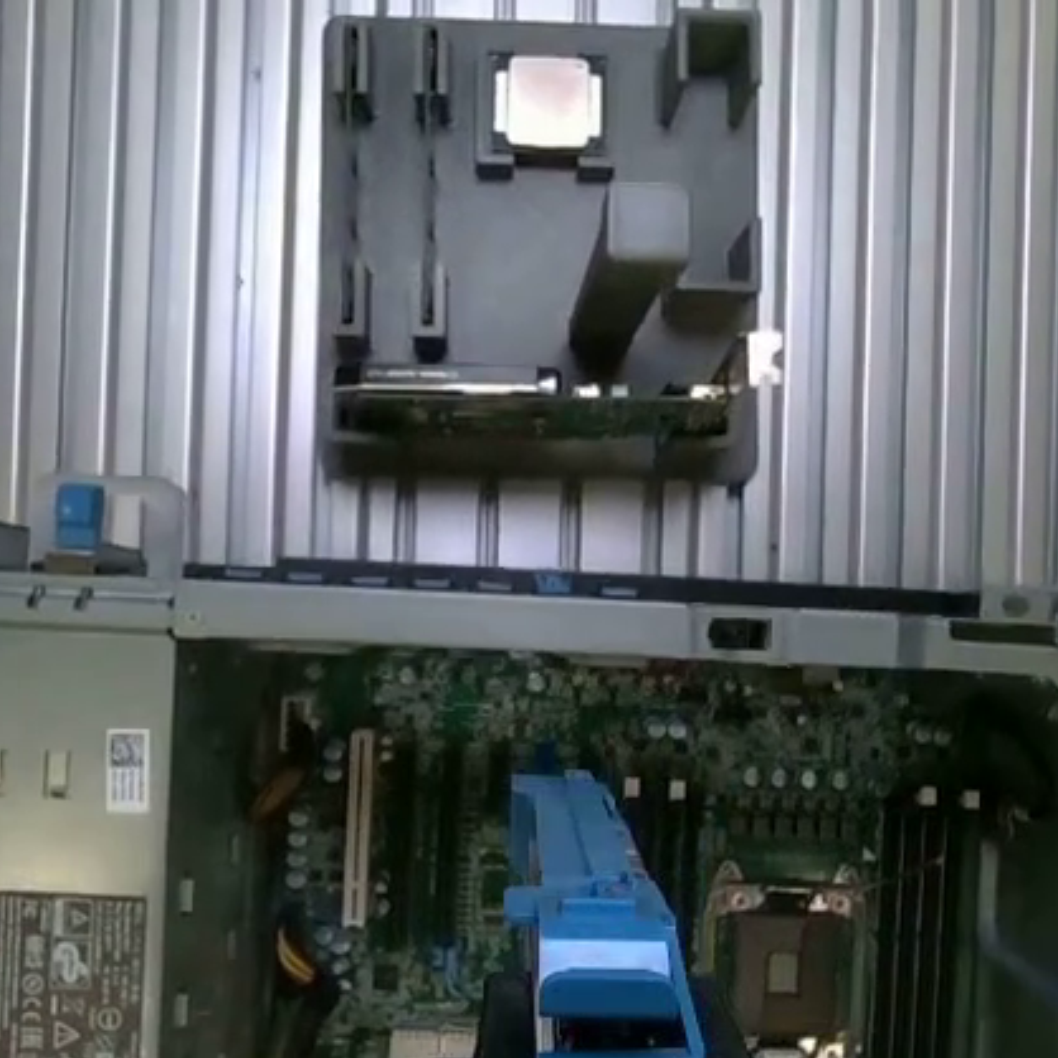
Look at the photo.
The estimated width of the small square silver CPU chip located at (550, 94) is 1.9 inches.
